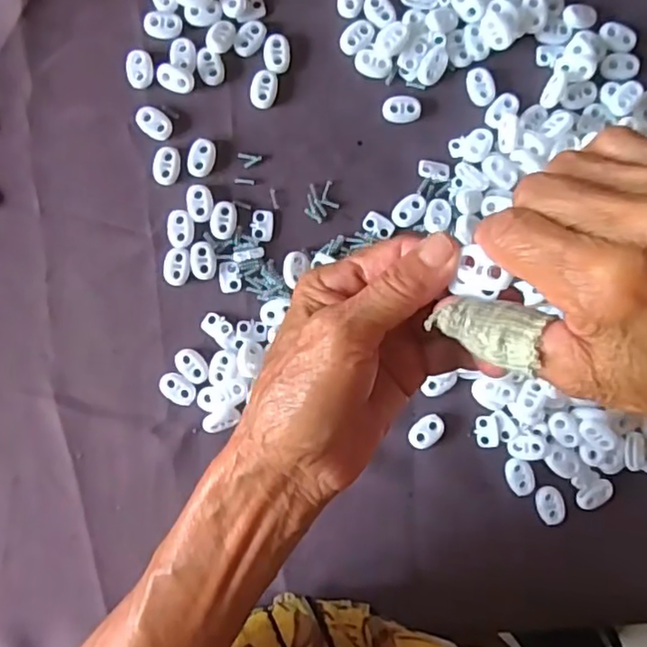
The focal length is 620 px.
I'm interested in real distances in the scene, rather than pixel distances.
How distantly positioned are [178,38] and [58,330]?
190 millimetres

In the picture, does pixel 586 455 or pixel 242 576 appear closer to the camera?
pixel 242 576

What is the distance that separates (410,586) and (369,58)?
320 millimetres

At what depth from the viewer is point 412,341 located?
10.68 inches

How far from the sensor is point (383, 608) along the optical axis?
0.381 m

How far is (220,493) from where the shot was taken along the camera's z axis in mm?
249

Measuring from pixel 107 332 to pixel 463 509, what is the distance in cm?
24.0

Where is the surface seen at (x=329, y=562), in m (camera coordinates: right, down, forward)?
(0.003, 0.143, 0.375)

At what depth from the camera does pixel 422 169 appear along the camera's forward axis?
0.376 metres

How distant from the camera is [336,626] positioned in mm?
338

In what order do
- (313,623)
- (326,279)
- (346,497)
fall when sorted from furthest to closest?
(346,497)
(313,623)
(326,279)

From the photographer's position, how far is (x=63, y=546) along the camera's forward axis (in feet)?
1.186

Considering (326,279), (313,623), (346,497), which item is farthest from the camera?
(346,497)

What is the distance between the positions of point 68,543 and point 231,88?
28.9 centimetres

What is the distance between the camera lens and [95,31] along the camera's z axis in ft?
1.187

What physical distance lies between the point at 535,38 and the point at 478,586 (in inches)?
13.11

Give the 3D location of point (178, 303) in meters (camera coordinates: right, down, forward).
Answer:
(-0.088, -0.012, 0.368)

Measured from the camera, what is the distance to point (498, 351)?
215mm

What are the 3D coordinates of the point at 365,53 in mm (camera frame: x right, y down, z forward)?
(25, -163, 372)

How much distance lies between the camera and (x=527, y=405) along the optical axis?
14.65 inches

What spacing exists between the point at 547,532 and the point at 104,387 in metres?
0.280

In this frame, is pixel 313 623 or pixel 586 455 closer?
pixel 313 623
